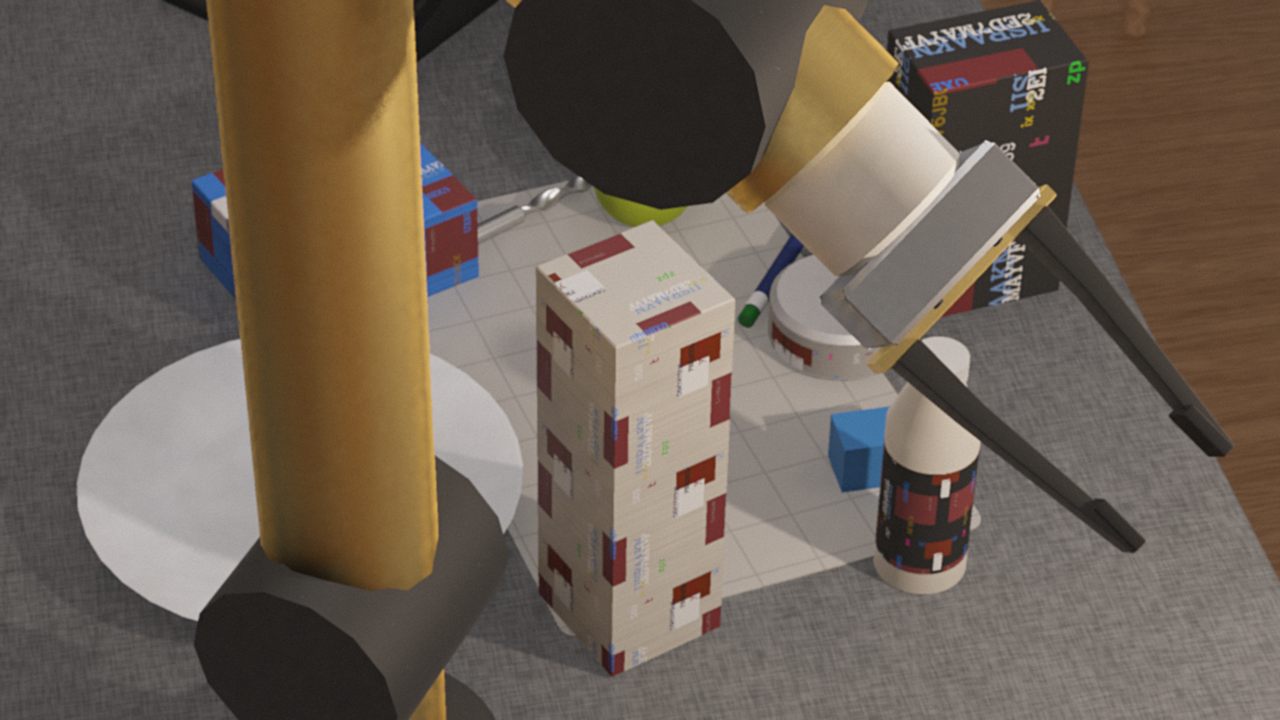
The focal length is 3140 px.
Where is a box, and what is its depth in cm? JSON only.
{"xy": [632, 444], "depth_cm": 155.8}
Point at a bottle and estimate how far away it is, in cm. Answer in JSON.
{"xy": [926, 487], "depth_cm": 165.8}
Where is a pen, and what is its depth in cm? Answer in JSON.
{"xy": [767, 282], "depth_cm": 189.3}
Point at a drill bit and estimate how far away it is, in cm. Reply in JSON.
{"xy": [534, 205], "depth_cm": 194.9}
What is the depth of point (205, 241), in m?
1.897
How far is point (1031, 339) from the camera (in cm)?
187.4
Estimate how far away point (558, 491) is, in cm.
163.1
